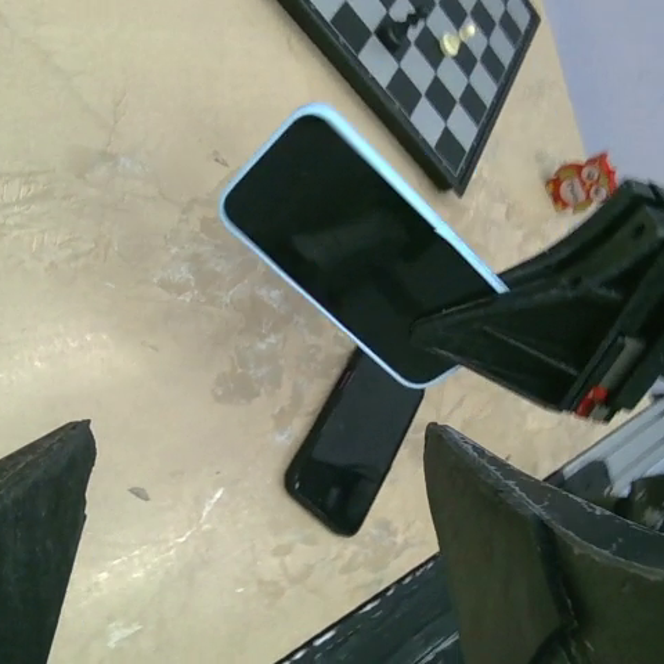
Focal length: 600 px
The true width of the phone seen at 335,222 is 7.3 cm.
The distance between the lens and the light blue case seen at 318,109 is 25.1 cm.
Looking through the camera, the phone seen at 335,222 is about 27.6 cm away.
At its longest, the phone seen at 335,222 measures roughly 11.3 cm.
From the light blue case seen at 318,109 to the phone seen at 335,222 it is 5.0 cm.
